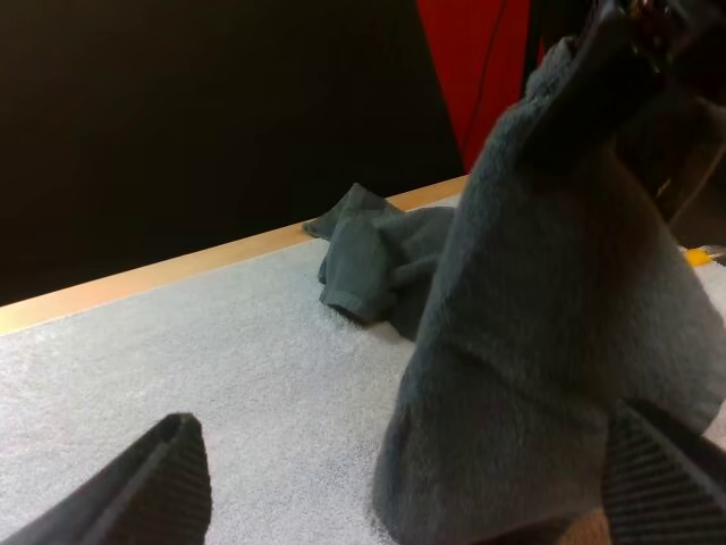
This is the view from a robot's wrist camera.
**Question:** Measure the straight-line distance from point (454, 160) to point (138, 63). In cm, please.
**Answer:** Approximately 46.7 cm

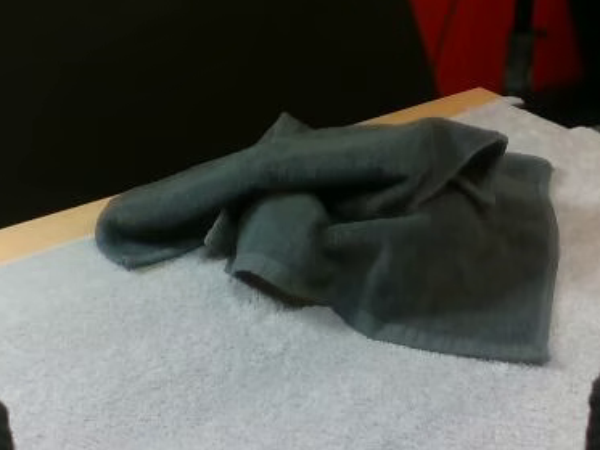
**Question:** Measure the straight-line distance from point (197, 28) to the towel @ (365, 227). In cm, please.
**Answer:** Approximately 53.5 cm

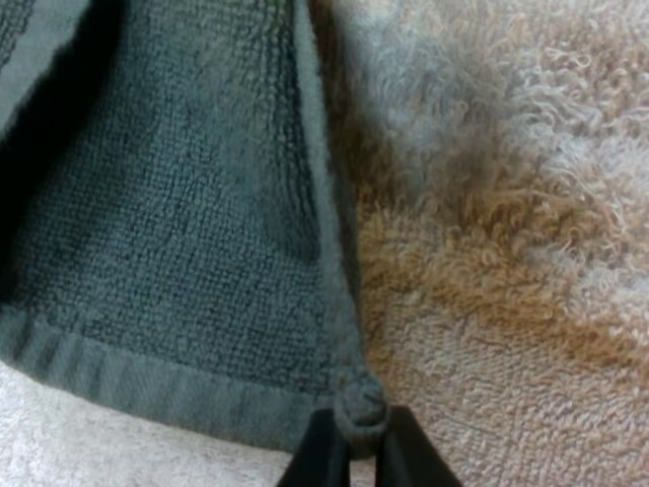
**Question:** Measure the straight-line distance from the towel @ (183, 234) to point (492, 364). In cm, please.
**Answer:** Approximately 9.4 cm

